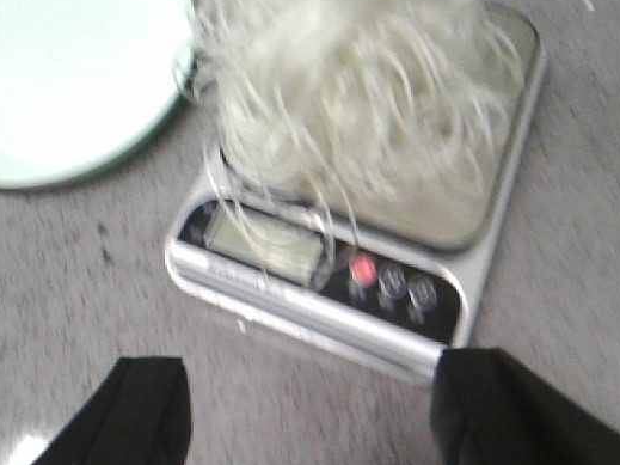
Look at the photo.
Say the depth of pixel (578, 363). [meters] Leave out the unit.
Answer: 0.283
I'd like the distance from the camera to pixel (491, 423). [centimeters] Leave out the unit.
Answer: 9.0
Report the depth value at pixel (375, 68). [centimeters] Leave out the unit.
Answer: 23.4
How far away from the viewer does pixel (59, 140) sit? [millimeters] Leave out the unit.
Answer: 335
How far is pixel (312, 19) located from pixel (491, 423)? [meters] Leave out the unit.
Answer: 0.188
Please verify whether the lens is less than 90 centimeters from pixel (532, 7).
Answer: Yes.
